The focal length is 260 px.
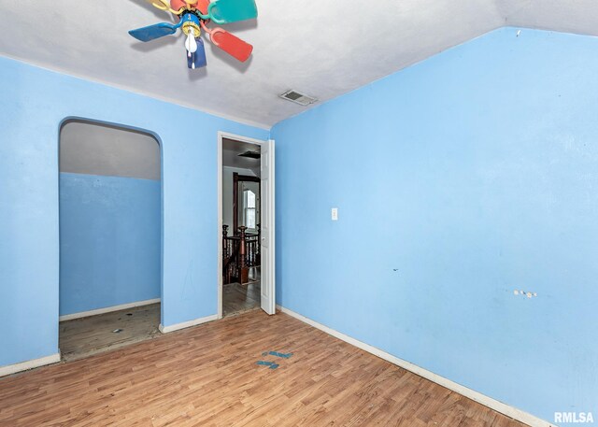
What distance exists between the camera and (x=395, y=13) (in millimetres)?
1710

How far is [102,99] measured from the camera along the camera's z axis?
268 cm

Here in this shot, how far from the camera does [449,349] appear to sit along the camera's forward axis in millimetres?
2094

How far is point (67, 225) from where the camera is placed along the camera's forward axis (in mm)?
3482

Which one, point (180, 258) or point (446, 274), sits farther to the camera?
point (180, 258)

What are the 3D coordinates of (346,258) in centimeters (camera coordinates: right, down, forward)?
(54, 51, 292)

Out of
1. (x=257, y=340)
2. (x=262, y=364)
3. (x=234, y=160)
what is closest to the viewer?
(x=262, y=364)

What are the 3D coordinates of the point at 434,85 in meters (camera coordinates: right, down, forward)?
(1.17, -1.11, 2.21)

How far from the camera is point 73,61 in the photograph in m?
2.29

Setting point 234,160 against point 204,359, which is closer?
point 204,359

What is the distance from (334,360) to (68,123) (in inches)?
161

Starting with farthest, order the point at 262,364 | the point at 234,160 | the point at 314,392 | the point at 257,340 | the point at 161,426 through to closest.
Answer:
the point at 234,160 → the point at 257,340 → the point at 262,364 → the point at 314,392 → the point at 161,426

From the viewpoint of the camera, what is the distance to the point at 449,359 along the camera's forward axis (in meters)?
2.09

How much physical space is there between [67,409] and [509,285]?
3.29 metres

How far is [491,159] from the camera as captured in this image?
1.90 metres

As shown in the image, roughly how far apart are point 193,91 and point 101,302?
3.27 meters

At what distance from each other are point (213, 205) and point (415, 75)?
8.98 feet

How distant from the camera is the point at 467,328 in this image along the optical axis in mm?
2004

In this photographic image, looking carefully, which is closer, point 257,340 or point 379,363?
point 379,363

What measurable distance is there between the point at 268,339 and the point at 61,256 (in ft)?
9.92

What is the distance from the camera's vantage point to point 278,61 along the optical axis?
89.3 inches

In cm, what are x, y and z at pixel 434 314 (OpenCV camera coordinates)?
(116, 86, 218)

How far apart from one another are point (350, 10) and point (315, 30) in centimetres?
29
